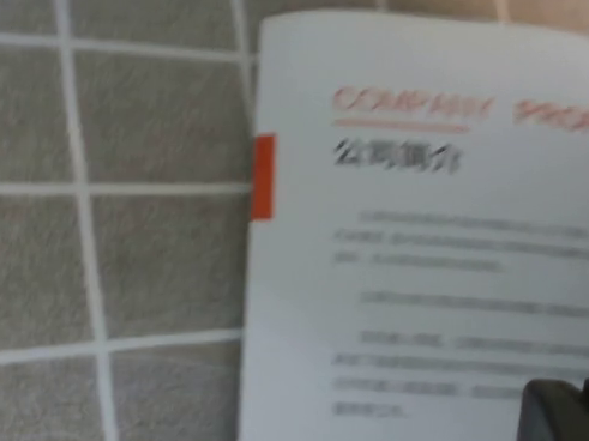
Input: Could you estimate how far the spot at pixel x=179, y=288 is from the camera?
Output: 20.7 centimeters
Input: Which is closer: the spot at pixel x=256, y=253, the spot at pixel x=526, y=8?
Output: The spot at pixel x=256, y=253
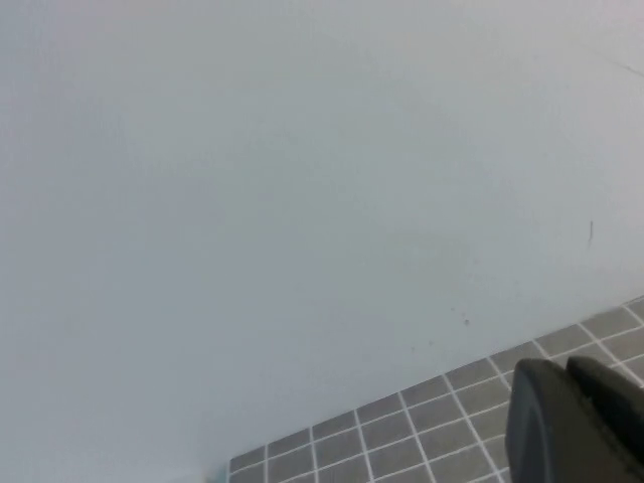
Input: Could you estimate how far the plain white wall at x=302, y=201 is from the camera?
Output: 56.5 centimeters
